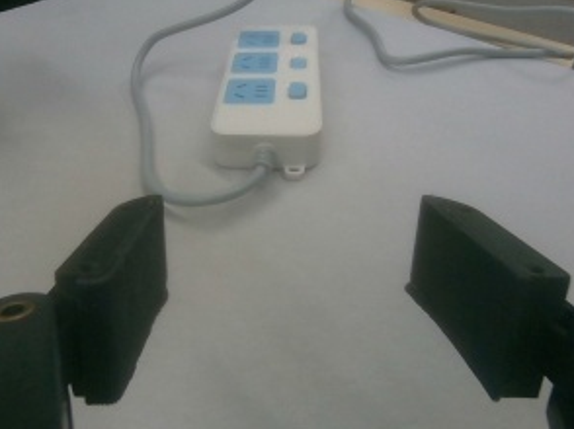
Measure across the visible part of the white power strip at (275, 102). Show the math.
Actual span ≈ 6.8 cm
Edge pixels: (217, 102), (319, 102)
Apparent span = 319 − 217 = 102 px
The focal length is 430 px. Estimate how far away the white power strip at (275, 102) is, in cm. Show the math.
Distance = focal length × actual span / apparent span = 430 × 6.8 / 102 = 28.7 cm
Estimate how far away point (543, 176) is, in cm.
26.6
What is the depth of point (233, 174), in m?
0.277
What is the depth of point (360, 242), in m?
0.234
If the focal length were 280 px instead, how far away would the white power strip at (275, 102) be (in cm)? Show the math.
Distance = focal length × actual span / apparent span = 280 × 6.8 / 102 = 18.7 cm
